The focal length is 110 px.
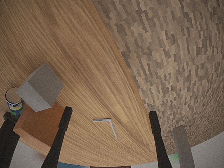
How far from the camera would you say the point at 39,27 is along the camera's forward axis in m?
0.080

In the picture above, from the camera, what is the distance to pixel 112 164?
0.464 meters

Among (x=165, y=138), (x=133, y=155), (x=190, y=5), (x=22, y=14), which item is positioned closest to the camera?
(x=22, y=14)

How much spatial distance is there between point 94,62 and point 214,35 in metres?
1.201

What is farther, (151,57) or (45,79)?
(151,57)

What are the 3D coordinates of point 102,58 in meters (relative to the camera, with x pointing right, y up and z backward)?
(-0.009, 0.024, -0.103)

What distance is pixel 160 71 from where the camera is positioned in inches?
36.21

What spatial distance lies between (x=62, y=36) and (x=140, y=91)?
105.9 centimetres

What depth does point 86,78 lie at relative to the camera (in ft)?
0.388

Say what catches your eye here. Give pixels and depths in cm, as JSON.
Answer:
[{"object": "block", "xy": [40, 88], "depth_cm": 9.0}, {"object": "battery", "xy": [14, 102], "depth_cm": 11.7}, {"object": "hex key", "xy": [111, 123], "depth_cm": 16.7}]

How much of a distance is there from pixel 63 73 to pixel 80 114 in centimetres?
7.8

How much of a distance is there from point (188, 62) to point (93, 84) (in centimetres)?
105.4

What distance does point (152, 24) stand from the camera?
26.31 inches

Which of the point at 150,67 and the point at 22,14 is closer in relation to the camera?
the point at 22,14

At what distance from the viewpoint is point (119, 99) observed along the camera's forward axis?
0.449 feet

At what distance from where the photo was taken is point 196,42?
0.702 meters

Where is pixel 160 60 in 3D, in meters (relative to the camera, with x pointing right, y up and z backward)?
(0.417, 0.206, -0.848)

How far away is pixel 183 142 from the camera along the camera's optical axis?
1312mm
